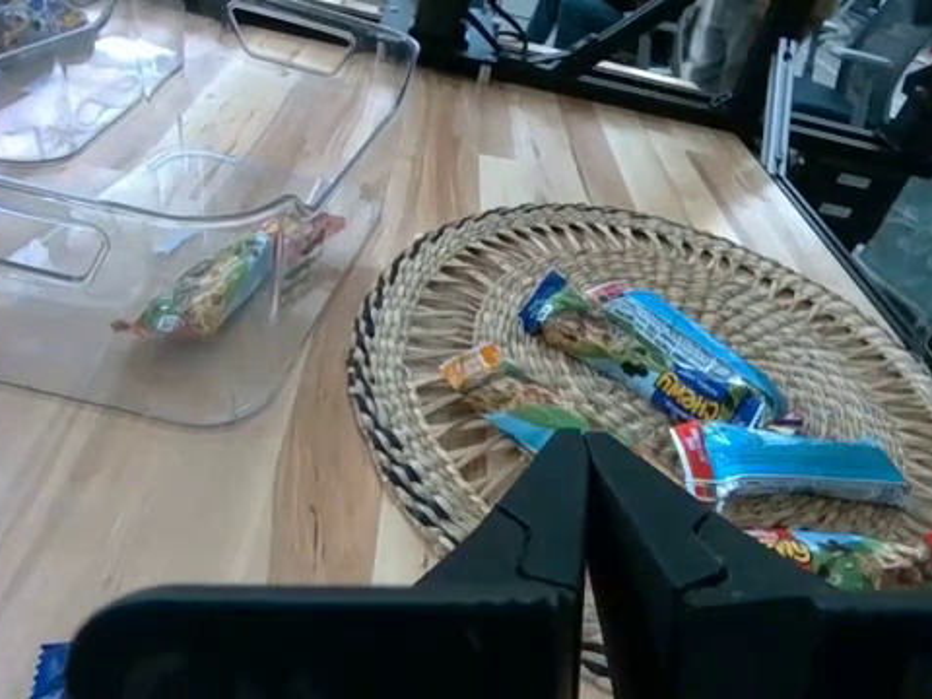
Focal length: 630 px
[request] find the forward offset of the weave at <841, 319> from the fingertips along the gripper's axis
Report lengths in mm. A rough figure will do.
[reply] Something like 286 mm.
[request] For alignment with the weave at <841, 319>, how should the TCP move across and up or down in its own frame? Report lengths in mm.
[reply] The gripper should go 183 mm right and 58 mm down.
